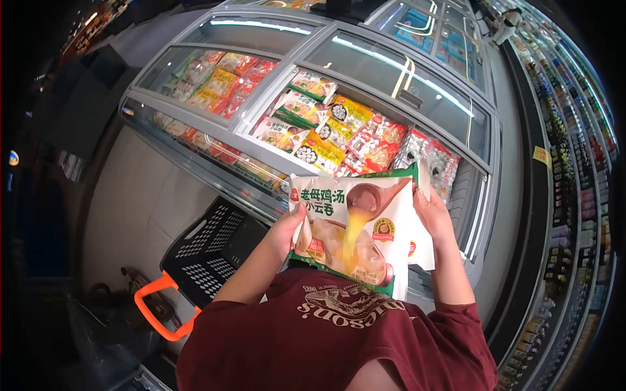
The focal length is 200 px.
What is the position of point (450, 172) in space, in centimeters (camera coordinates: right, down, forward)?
(66.0, -16.1, 82.6)

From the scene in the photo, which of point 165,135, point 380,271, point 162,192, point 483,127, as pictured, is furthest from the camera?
point 162,192

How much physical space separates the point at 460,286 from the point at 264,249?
35.0 cm

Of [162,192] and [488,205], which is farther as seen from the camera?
[162,192]

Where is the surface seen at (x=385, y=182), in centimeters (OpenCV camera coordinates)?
(8.3, -2.6, 23.3)

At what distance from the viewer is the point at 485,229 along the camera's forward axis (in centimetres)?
45.4

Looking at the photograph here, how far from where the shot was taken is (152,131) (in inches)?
25.81

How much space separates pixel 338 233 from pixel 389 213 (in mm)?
78

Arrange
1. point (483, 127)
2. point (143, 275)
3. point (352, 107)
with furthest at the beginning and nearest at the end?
1. point (143, 275)
2. point (352, 107)
3. point (483, 127)

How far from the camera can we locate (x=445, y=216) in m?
0.251

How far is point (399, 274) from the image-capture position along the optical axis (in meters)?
0.230

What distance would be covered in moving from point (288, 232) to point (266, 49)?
1.022 meters

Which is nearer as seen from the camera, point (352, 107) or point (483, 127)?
point (483, 127)

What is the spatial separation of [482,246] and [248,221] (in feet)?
4.024

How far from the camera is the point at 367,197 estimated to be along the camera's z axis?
0.804 feet

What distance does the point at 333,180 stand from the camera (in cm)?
28.0

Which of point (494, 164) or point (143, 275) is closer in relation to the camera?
point (494, 164)

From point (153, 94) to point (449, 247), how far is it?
981 millimetres

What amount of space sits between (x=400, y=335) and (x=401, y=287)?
0.068m

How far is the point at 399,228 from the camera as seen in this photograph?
0.224 metres

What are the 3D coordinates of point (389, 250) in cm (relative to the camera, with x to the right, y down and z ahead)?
(8.8, 5.4, 22.5)

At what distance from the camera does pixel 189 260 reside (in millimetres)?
830

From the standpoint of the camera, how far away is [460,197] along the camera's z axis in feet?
2.410
